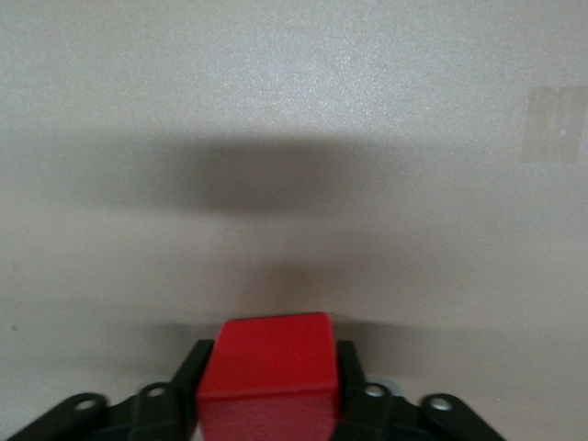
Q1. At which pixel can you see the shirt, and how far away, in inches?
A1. I'd need a view that shows the shirt, and this one doesn't.

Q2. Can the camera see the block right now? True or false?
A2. True.

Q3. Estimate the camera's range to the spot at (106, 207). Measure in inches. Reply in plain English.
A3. The depth at the spot at (106, 207) is 5.8 in.

